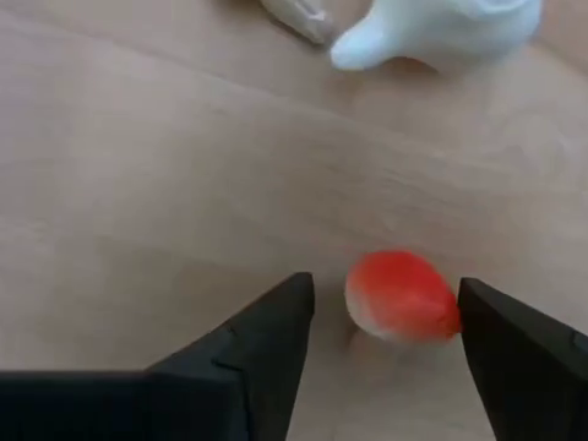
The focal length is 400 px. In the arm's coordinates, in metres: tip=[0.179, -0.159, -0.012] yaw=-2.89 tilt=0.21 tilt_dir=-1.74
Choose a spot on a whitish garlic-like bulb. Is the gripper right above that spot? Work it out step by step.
Whitish garlic-like bulb: at (439, 30)
Spot straight below the gripper: (388, 289)
Error right in the picture: about 0.004 m
Error up in the picture: about 0.061 m
Picture right, in the arm's axes = (cos(yaw), sin(yaw)) = (cos(-2.89), sin(-2.89)) = (-0.969, -0.249)
Picture up, in the arm's axes = (-sin(yaw), cos(yaw)) = (0.249, -0.969)
Move = error right * picture right + error up * picture up = 0.004 * (-0.969, -0.249) + 0.061 * (0.249, -0.969) = (0.011, -0.060) m
Target = tip + move = (0.179, -0.159) + (0.011, -0.060) = (0.190, -0.219) m
Length of the move = sqrt(0.011^2 + (-0.060)^2) = 0.061 m
Lined up (within 0.02 m)? 0.061 >= 0.02, so no
